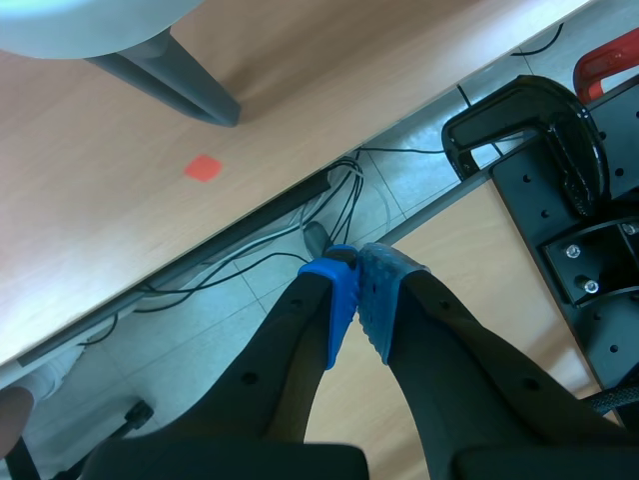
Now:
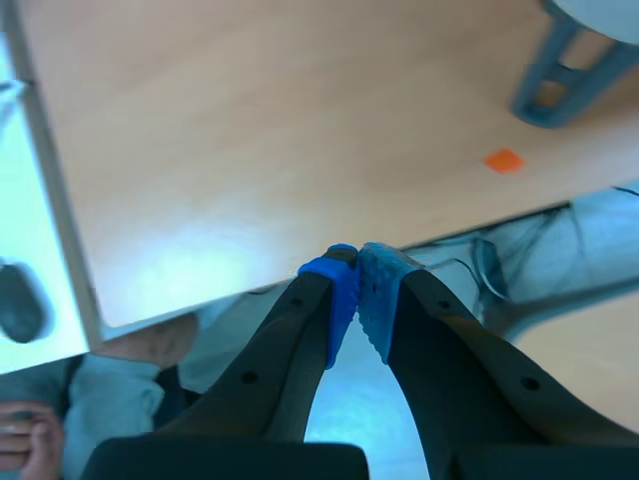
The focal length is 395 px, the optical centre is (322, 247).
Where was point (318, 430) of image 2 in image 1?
hidden
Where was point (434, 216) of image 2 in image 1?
[154, 241]
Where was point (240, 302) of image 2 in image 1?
[83, 356]
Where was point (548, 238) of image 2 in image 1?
[368, 204]
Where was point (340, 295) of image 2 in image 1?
on the gripper
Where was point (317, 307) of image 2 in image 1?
on the gripper
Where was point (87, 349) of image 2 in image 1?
out of view
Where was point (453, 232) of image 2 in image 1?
[179, 253]
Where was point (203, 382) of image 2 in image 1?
[68, 455]
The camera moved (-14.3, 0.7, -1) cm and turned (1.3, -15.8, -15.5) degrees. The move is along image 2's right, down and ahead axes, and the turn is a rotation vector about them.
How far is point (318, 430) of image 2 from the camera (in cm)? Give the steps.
Same point in image 1: hidden, so can't triangulate
Depth ≈ 117.4 cm
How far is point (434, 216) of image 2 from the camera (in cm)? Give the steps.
Same point in image 1: (154, 241)
Lens distortion: small
Without the rotation = (154, 241) rotated by (-1.3, 15.8, 15.5) degrees = (277, 223)
Parallax in x = 277 - 434 = -157 px
Pixels from centre = 277 - 322 = -45 px
Depth = (focal length × move right - pixels from centre × move ahead) / parallax = (395 × (-14.3) - (-45) × (-1)) / (-157) = (-5648.5 - 45) / (-157) = -5693.5 / (-157) = 36.3 cm
